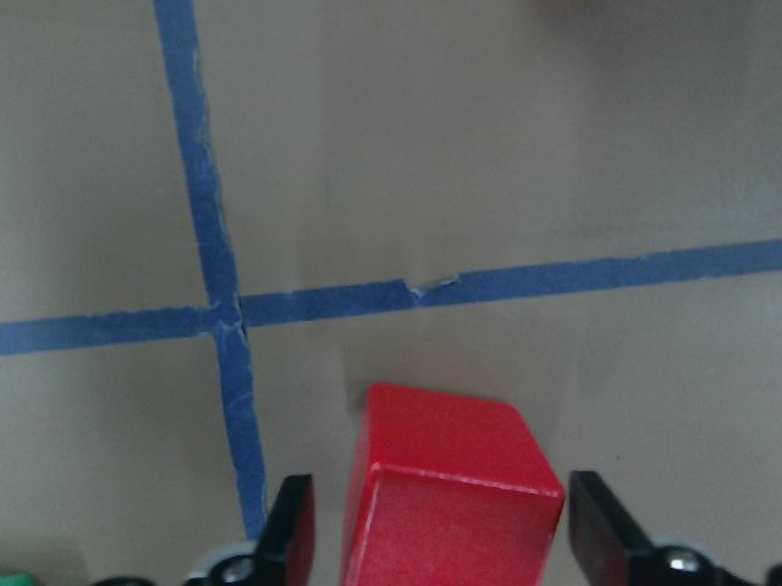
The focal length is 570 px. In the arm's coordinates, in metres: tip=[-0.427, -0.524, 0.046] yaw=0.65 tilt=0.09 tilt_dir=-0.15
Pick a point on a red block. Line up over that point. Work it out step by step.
Red block: pixel (457, 495)
Where the gripper would land: (438, 498)
Gap right in the image ≈ 0.002 m
Gap up in the image ≈ 0.014 m
Image right, in the arm's axes = (cos(yaw), sin(yaw)) = (cos(0.65), sin(0.65)) = (0.796, 0.605)
Image up, in the arm's axes = (-sin(yaw), cos(yaw)) = (-0.605, 0.796)
Move = gap right × image right + gap up × image up = 0.002 × (0.796, 0.605) + 0.014 × (-0.605, 0.796) = (-0.007, 0.012) m
Goal = tip + move = (-0.427, -0.524) + (-0.007, 0.012) = (-0.434, -0.512) m
Distance to move = √((-0.007)² + 0.012²) = 0.014 m
Lined up to begin with (within 0.02 m)? 0.014 < 0.02, so yes
